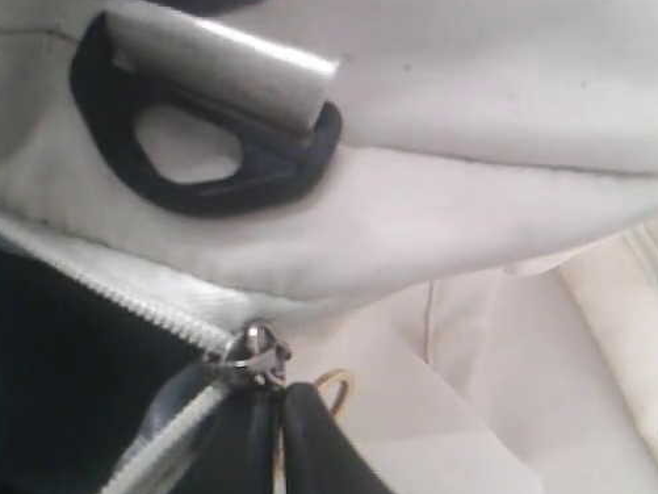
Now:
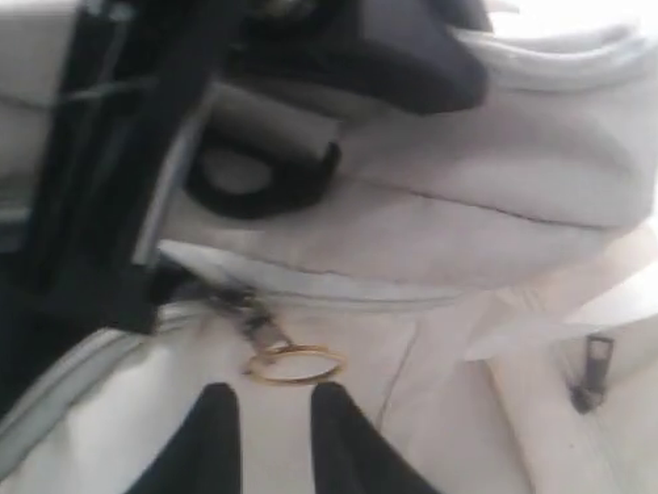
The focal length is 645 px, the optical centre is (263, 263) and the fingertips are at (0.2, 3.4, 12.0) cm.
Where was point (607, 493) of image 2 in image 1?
out of view
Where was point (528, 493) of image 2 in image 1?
[629, 424]
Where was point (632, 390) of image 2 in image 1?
out of view
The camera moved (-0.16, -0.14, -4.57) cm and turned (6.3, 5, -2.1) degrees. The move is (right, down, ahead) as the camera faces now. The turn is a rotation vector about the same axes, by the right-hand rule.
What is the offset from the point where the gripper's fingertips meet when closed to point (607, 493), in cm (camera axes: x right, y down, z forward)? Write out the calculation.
Same point in image 1: out of view, so can't triangulate
Depth ≈ 28.1 cm
Right of the camera ≈ 14.8 cm
Down from the camera ≈ 9.9 cm
From the fingertips = (right, down, depth) - fingertips = (14.8, 9.9, 28.1) - (0.2, 3.4, 12.0) = (14.6, 6.5, 16.1) cm
Between the fingers? no
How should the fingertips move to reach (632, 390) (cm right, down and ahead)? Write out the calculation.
Same point in image 1: out of view, so can't triangulate
Depth ≈ 29.0 cm
Right of the camera ≈ 16.4 cm
Down from the camera ≈ 5.7 cm
From the fingertips = (right, down, depth) - fingertips = (16.4, 5.7, 29.0) - (0.2, 3.4, 12.0) = (16.2, 2.3, 17.0) cm
Between the fingers? no
